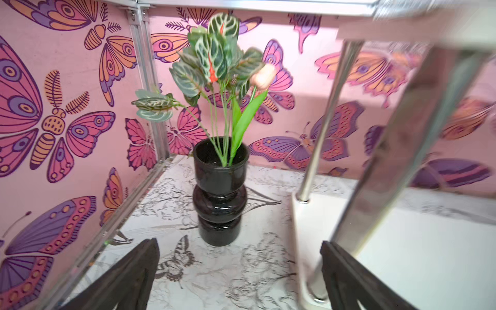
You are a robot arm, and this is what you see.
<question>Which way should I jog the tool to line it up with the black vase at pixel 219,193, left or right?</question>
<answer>left</answer>
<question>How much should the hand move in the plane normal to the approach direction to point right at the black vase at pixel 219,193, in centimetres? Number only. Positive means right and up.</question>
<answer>(-3.3, -8.9)</answer>
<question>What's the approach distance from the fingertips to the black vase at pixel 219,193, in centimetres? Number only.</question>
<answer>15.4</answer>
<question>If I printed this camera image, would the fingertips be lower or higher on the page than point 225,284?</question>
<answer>higher</answer>
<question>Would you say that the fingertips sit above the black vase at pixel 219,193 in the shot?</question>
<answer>no</answer>
